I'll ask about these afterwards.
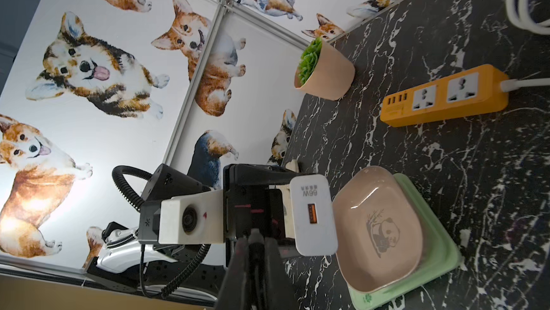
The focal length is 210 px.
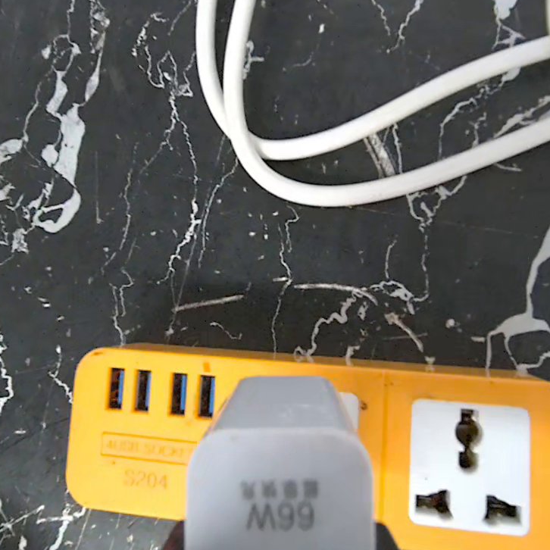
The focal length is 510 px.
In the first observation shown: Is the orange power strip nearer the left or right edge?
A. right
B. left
A.
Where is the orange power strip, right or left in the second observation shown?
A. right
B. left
B.
